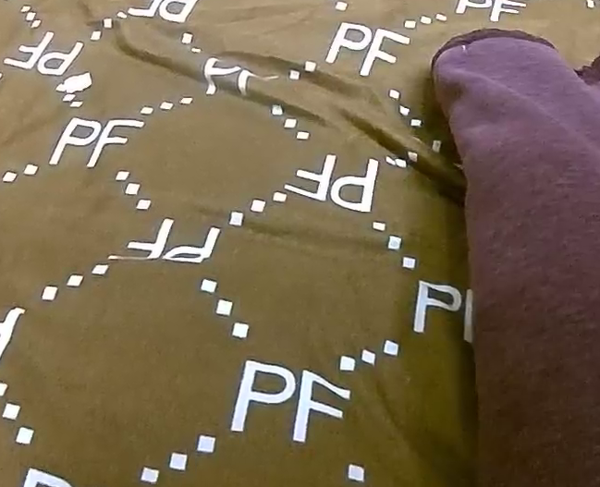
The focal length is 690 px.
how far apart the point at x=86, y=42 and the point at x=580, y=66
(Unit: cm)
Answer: ~23.7 centimetres
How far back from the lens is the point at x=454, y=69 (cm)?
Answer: ~27.7 centimetres
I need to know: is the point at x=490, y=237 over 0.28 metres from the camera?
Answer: no
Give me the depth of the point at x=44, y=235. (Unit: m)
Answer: ~0.225 metres
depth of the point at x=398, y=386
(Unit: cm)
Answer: ~19.6 centimetres
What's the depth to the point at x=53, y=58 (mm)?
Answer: ~307 millimetres
